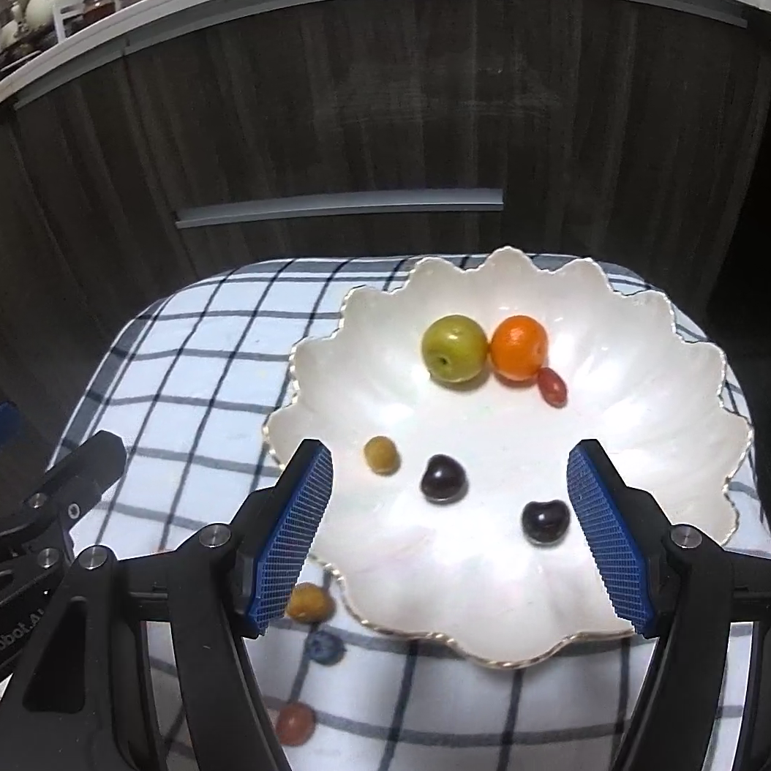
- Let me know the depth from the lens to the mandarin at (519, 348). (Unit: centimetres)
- about 30.8 cm
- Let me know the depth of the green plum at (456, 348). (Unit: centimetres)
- about 30.6 cm
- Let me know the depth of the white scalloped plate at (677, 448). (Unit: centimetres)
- about 25.6 cm
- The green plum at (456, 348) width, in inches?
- about 1.8 in
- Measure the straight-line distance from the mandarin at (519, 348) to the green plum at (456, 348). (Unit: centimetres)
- about 4.4 cm
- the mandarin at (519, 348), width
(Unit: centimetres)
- about 4.2 cm
